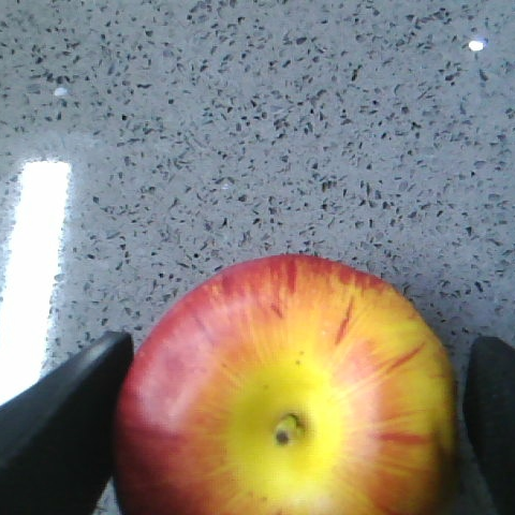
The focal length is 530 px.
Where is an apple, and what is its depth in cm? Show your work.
Position in the image: (290, 391)
Endpoints: (123, 385), (454, 385)
Size in pixels = 454 − 123 = 331 px
Physical size ≈ 6.5 cm
Distance = focal length × physical size / size in pixels = 530 × 6.5 / 331 = 10.4 cm
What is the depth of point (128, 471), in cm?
10.0
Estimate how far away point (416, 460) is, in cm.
9.6
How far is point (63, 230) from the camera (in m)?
0.168
